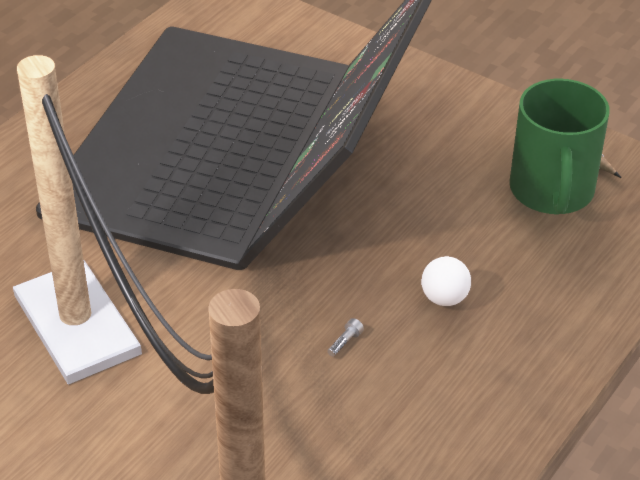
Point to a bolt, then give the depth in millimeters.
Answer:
[350,332], 1240 millimeters

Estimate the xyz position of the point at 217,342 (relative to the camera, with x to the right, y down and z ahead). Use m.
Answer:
(-0.060, 0.060, 0.859)

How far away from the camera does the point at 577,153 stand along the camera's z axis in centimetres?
131.4

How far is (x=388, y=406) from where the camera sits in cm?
119.7

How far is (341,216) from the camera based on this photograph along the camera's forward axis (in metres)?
1.36

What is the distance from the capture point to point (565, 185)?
1.29 meters

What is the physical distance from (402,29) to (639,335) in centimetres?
33.8

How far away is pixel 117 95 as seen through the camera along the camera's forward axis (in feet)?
4.82

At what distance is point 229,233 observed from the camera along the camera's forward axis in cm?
132.4

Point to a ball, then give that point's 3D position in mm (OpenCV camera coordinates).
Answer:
(446, 281), at (108, 35, 1248)

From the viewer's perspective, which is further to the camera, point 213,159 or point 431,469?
point 213,159

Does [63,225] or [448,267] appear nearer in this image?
[63,225]

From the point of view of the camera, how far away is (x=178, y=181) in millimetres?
1374

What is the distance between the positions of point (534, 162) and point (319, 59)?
29.0 cm

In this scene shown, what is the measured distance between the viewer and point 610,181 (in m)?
1.40

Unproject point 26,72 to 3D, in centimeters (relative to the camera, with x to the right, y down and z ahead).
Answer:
(-21.2, -12.1, 106.1)

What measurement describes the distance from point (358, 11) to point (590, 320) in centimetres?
152.5

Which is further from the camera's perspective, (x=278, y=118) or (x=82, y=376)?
(x=278, y=118)

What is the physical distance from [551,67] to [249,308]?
182.0 centimetres
